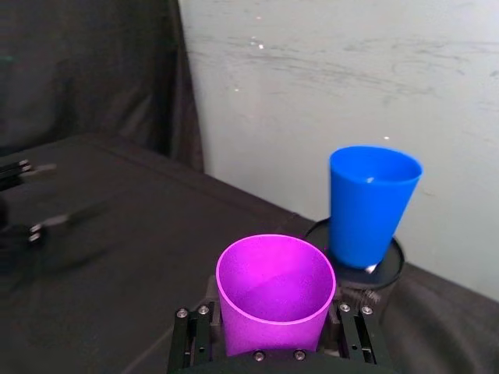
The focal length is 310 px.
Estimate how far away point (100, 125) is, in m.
0.76
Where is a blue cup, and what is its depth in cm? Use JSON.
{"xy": [369, 196], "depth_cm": 19.9}
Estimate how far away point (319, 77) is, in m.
0.64
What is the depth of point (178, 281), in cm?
35.6
